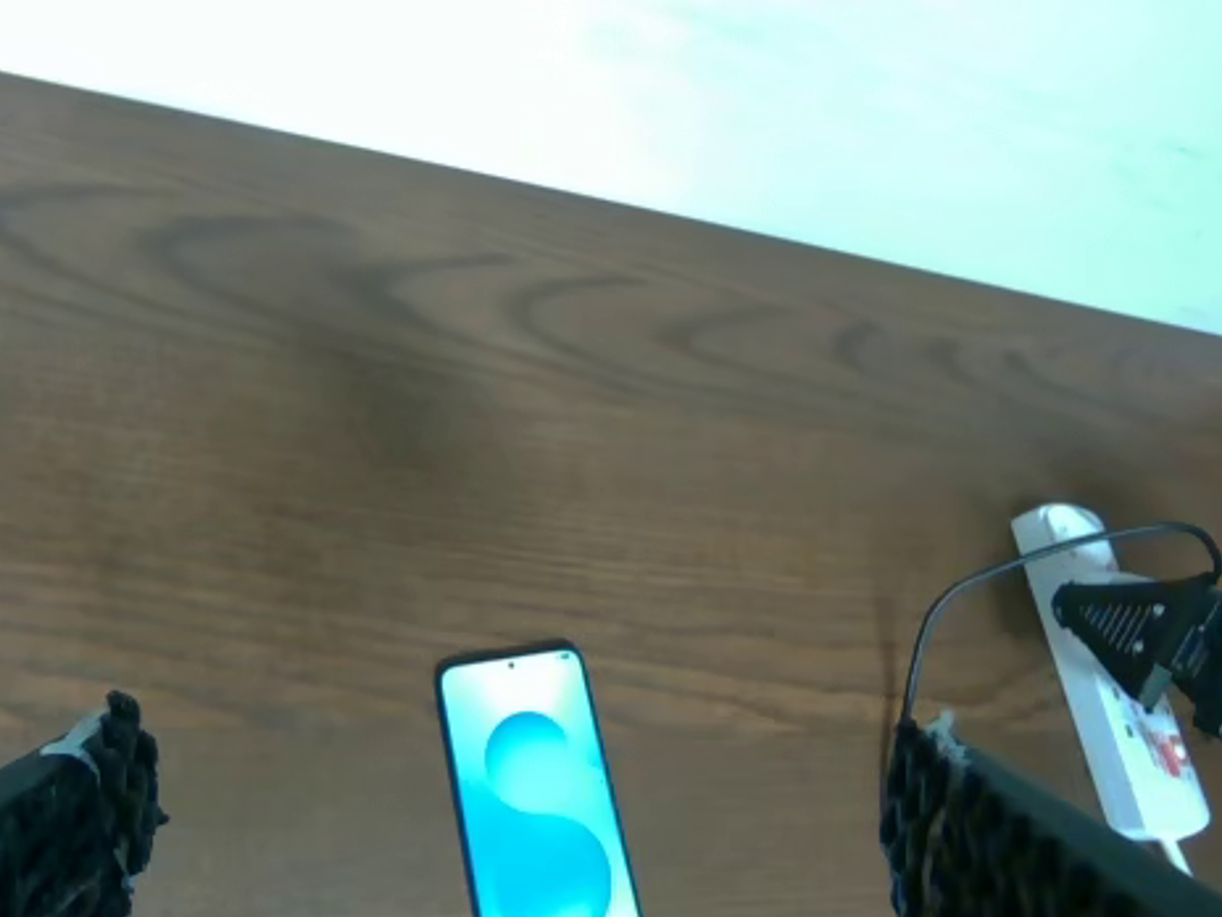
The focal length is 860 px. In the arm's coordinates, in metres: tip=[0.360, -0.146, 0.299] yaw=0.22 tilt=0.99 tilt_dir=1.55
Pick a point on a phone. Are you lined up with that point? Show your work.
Phone: at (554, 894)
Where the gripper would land if lowered straight down: (273, 888)
Gap right in the image ≈ 0.121 m
Gap up in the image ≈ 0.001 m
Image right, in the arm's axes = (cos(yaw), sin(yaw)) = (cos(0.22), sin(0.22)) = (0.976, 0.218)
Image up, in the arm's axes = (-sin(yaw), cos(yaw)) = (-0.218, 0.976)
Move = gap right × image right + gap up × image up = 0.121 × (0.976, 0.218) + 0.001 × (-0.218, 0.976) = (0.118, 0.027) m
Goal = tip + move = (0.360, -0.146) + (0.118, 0.027) = (0.478, -0.119) m
Distance to move = √(0.118² + 0.027²) = 0.121 m
Lined up (within 0.02 m)? 0.121 ≥ 0.02, so no
